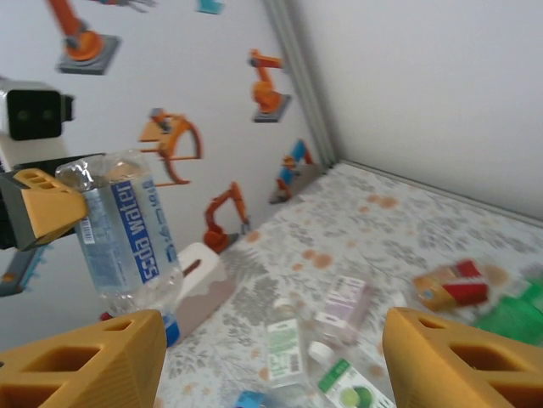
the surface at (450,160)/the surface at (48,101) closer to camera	The surface at (48,101).
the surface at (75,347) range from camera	7 cm.
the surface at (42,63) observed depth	59 cm.
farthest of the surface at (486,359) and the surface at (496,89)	The surface at (496,89).
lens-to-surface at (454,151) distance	67 cm.
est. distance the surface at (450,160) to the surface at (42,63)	80 cm.
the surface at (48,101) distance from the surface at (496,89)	61 cm.
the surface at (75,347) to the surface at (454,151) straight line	74 cm.
